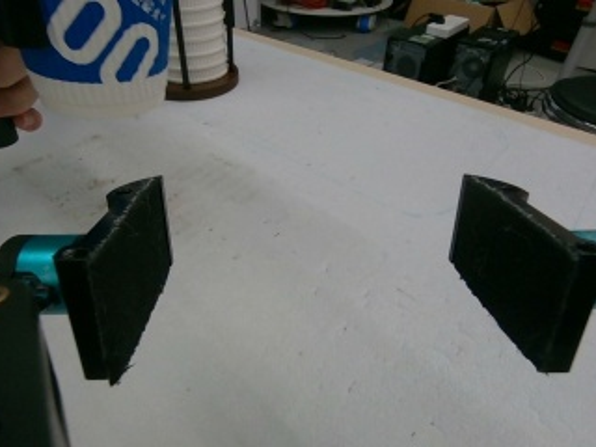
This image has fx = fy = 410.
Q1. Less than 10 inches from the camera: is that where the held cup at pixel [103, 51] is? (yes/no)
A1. Yes.

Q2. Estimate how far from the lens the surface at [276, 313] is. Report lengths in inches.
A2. 8.6 inches.

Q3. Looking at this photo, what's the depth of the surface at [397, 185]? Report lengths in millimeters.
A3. 314 millimeters.

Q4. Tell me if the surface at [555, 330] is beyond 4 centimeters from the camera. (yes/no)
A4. Yes.

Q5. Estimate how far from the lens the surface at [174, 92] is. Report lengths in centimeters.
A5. 41.1 centimeters.

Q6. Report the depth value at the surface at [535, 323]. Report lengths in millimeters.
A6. 83 millimeters.

